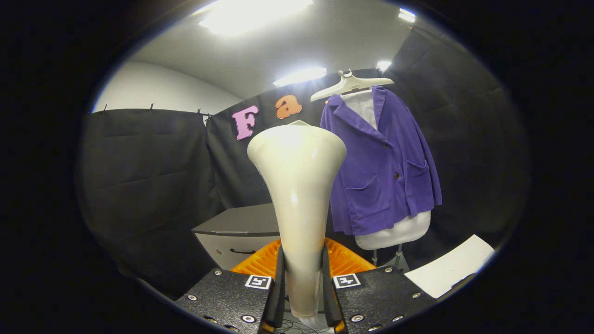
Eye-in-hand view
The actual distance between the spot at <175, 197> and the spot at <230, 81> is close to 249.1 cm.
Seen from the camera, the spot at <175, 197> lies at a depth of 80.7 cm.
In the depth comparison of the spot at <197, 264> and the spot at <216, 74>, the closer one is the spot at <197, 264>.
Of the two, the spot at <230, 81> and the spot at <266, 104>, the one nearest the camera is the spot at <266, 104>.
